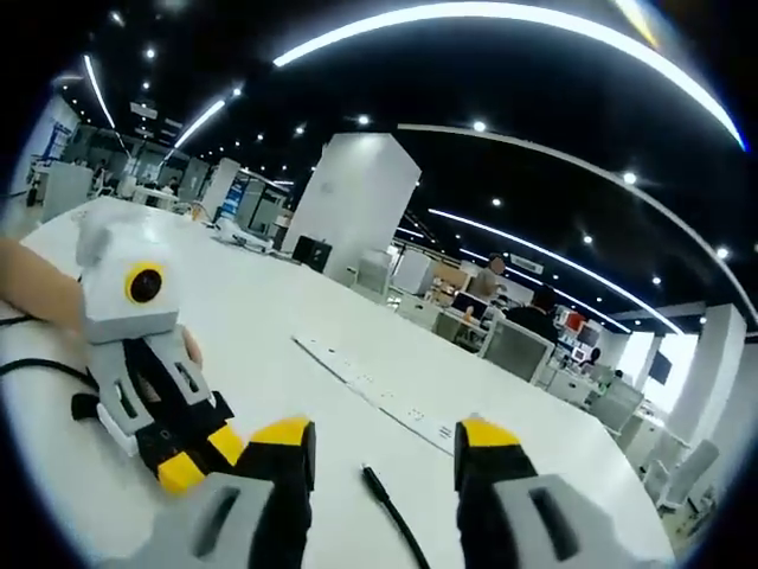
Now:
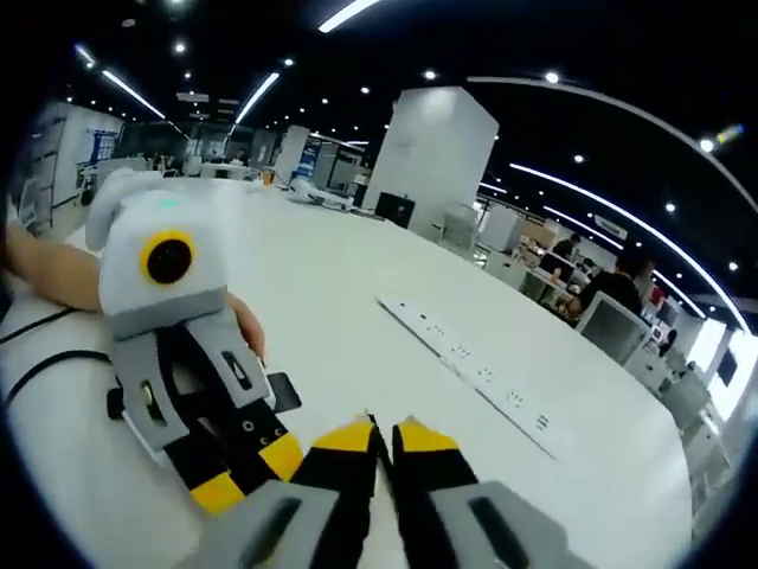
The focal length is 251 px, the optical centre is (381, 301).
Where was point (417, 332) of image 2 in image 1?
[326, 363]
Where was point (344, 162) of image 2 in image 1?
[267, 202]
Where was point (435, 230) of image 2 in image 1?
[349, 274]
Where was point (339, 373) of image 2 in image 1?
[261, 393]
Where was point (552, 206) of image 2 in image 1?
[468, 249]
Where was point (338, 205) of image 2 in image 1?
[258, 248]
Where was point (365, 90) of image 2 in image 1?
[299, 130]
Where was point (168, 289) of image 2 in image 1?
[141, 308]
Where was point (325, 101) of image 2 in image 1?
[260, 137]
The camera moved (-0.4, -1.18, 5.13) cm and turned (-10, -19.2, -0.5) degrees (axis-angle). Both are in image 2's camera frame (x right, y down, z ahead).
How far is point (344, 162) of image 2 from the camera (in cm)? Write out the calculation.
In image 1: (267, 202)
Lens distortion: too large to triangulate
Estimated depth ≈ 534.0 cm
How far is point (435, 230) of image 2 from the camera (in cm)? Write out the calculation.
In image 1: (349, 274)
Lens distortion: small
With the camera's turn undone = (349, 274) rotated by (10, 19.2, 0.5) degrees = (435, 227)
Disparity in y = 227 - 230 = -3 px, too small to triangulate
Estimated depth ≈ 261.2 cm
